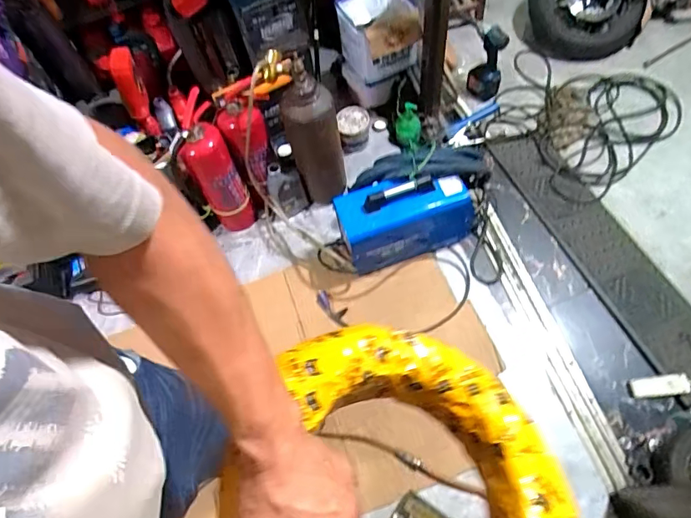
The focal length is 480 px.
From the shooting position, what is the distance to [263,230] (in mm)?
1578

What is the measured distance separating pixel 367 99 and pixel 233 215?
66.3 cm

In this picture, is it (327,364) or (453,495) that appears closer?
(327,364)

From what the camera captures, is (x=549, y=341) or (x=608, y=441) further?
(x=549, y=341)

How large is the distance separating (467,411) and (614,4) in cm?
189.7

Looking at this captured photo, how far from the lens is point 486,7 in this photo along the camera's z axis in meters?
1.988

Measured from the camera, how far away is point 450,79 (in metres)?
1.916

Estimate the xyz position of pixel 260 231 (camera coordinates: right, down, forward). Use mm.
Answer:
(-283, -93, 1580)

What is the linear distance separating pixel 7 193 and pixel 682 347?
62.05 inches

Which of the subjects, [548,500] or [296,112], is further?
[296,112]

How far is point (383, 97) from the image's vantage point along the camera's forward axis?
5.734 feet

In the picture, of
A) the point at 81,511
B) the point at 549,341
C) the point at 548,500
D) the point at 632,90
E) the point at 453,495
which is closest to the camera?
the point at 81,511

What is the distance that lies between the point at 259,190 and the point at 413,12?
716 mm

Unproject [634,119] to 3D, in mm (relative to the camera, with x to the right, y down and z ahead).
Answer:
(1049, -508, 1725)

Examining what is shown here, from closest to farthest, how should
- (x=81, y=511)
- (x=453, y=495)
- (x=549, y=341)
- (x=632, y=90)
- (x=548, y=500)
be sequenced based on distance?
(x=81, y=511)
(x=548, y=500)
(x=453, y=495)
(x=549, y=341)
(x=632, y=90)

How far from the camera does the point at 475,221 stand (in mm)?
1481

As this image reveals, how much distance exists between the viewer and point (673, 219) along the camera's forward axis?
153.0cm

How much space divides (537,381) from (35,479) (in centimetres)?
128.0

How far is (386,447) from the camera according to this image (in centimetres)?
123.4

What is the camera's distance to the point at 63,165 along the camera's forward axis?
243mm

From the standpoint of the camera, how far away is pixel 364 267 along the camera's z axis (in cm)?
145.0

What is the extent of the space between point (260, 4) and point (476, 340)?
111.4cm

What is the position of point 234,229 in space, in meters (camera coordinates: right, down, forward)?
(-0.370, -0.099, 1.583)
